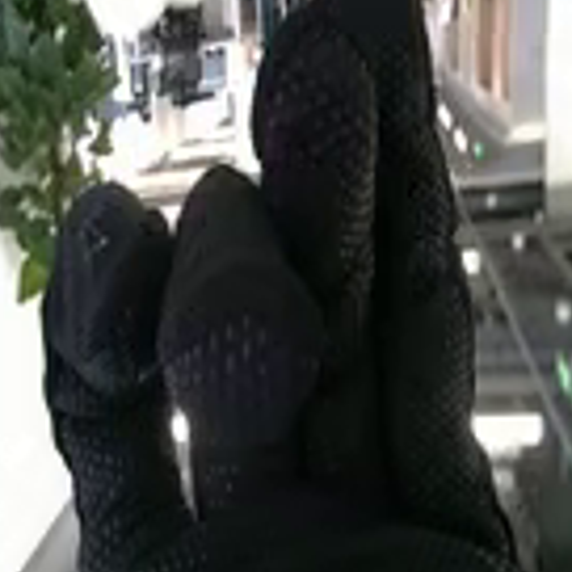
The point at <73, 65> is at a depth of 10 feet.
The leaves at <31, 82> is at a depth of 9 feet.
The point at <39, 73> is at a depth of 9 feet.
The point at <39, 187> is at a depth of 10 feet.
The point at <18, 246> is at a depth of 11 feet.
